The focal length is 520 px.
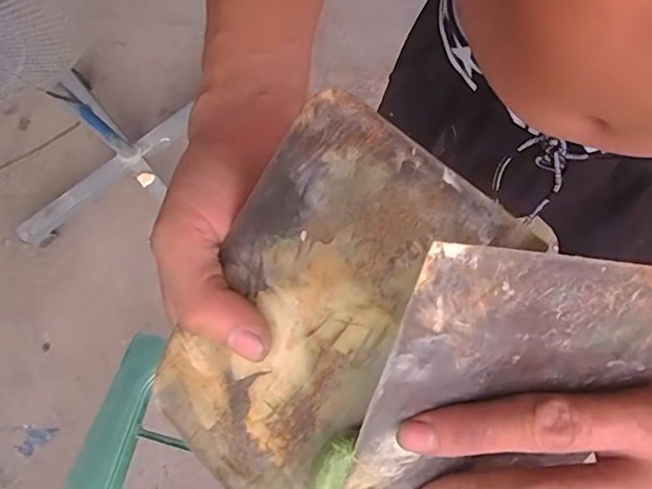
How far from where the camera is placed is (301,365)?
210mm

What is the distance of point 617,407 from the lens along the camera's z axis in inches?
6.29

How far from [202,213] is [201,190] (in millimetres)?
10

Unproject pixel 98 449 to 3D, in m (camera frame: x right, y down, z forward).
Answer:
(-0.428, 0.396, 1.047)

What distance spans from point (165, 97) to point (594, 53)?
4.596 ft

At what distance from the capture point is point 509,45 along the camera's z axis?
1.211 feet

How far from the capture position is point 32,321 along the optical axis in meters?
1.352

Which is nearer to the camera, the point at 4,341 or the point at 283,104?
the point at 283,104

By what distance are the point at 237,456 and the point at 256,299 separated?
0.071 metres

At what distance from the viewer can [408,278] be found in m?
0.186

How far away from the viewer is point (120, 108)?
1.496 m

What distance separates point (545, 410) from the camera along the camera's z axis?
161mm

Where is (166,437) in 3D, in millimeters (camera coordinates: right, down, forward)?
(-321, 399, 1108)

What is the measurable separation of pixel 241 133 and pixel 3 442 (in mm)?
1354

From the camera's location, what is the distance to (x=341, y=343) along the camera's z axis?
0.200 metres

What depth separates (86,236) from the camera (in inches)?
54.67

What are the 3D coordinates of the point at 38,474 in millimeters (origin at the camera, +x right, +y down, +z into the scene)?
(-660, 539, 1288)

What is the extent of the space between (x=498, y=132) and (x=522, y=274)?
0.392m

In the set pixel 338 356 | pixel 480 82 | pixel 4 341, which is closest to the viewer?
pixel 338 356

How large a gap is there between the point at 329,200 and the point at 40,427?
136.2cm

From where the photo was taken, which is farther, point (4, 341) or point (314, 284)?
point (4, 341)

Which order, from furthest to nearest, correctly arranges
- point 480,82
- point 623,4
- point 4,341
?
point 4,341
point 480,82
point 623,4
